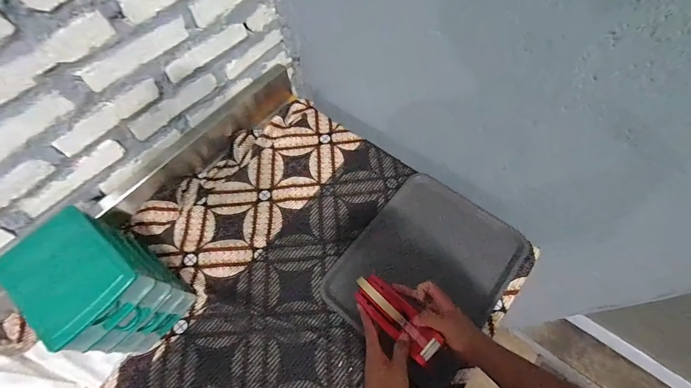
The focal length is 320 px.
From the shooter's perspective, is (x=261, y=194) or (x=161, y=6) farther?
(x=261, y=194)

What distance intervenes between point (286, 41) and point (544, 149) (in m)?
0.652

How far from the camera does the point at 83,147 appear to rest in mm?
578

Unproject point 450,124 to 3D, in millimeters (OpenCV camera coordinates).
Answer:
(236, -156, 712)

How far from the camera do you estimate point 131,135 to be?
2.118 feet

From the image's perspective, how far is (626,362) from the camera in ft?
4.088

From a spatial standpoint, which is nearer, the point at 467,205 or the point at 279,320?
the point at 279,320

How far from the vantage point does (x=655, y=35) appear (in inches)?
14.51

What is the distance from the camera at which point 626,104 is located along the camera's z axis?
43.7 centimetres

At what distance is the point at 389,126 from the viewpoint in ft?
2.854

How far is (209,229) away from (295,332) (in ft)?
0.994

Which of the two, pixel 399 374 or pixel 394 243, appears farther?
pixel 394 243

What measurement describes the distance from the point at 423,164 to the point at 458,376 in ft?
1.656

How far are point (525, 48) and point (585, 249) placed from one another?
56.1 centimetres

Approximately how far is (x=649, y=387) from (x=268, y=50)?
1799 mm

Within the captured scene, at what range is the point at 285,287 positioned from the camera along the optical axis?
2.128 ft

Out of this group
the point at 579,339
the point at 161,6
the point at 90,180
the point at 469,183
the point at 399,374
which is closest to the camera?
the point at 399,374

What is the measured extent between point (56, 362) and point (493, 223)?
0.882m

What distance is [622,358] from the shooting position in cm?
125.0

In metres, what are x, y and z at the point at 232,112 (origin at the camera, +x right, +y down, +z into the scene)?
(-0.292, -0.210, 0.817)

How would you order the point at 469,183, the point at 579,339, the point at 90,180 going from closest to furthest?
the point at 90,180
the point at 469,183
the point at 579,339

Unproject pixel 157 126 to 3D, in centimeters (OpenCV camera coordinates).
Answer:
(-39.9, -14.3, 67.2)

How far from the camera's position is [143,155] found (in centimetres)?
68.0
